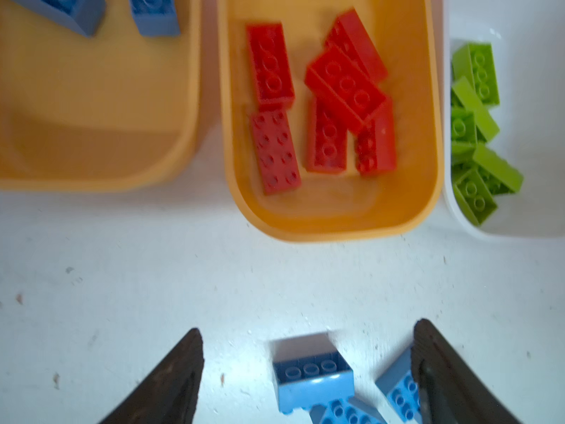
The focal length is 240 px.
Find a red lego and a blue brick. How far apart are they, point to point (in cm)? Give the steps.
Red lego: at (272, 78), depth ≈ 19.8 cm
Blue brick: at (314, 380), depth ≈ 19.0 cm
Offset in the image plane ≈ 23.2 cm
Depth offset = 19.8 - 19.0 = 0.8 cm
Distance = √(offset in the image plane² + depth offset²) = √(23.2² + 0.8²) = 23.2 cm
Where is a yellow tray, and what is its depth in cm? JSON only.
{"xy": [347, 206], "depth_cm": 23.2}
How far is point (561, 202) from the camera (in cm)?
23.1
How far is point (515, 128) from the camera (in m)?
0.275
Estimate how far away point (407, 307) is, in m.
0.245
